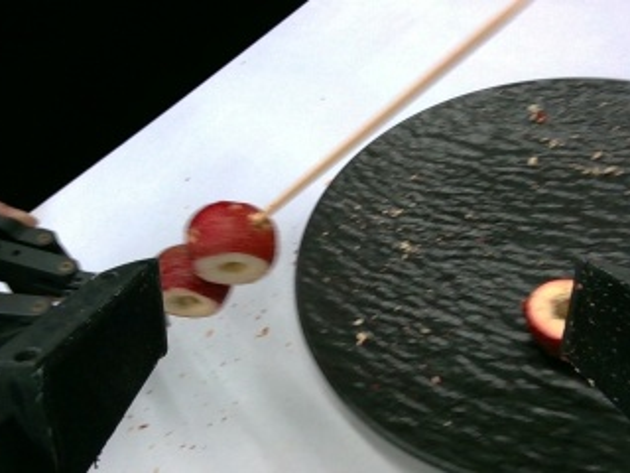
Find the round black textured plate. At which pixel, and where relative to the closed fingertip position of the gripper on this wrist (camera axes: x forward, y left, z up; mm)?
(497, 245), offset (86, -74, 2)

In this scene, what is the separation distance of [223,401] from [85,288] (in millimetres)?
157

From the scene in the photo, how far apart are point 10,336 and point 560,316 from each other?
21.4 cm

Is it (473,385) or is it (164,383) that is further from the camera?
(164,383)

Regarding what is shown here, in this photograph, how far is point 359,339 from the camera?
188 millimetres

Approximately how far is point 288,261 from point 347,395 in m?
0.106

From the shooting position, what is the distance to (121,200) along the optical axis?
393 mm

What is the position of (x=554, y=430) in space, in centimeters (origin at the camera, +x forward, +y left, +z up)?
(13.7, -7.8, -6.3)

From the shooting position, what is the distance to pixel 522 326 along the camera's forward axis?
0.556 ft

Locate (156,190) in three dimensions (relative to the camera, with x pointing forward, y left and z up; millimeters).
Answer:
(378, 139, 41)

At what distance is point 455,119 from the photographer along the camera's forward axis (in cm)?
24.8

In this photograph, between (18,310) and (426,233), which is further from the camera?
(426,233)

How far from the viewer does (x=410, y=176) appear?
0.795 ft

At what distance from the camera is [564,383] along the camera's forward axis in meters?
0.148

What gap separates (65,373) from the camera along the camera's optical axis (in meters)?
0.062

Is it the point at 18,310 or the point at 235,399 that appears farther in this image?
the point at 235,399

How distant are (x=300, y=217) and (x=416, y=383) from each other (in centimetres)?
14.2

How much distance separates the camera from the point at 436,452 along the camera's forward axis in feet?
0.471
